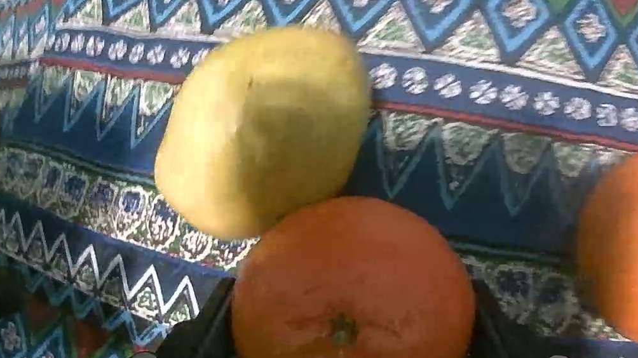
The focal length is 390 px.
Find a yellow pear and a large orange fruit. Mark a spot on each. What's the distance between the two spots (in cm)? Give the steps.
Yellow pear: at (266, 124), depth ~ 10.3 cm
Large orange fruit: at (351, 299), depth ~ 8.2 cm
Difference in the image plane ~ 4.7 cm
Depth difference = 10.3 - 8.2 = 2.1 cm
Distance = sqrt(difference in the image plane**2 + depth difference**2) = sqrt(4.7**2 + 2.1**2) = 5.1 cm
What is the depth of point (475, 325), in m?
0.10
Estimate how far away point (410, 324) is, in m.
0.08
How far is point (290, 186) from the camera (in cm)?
11.4
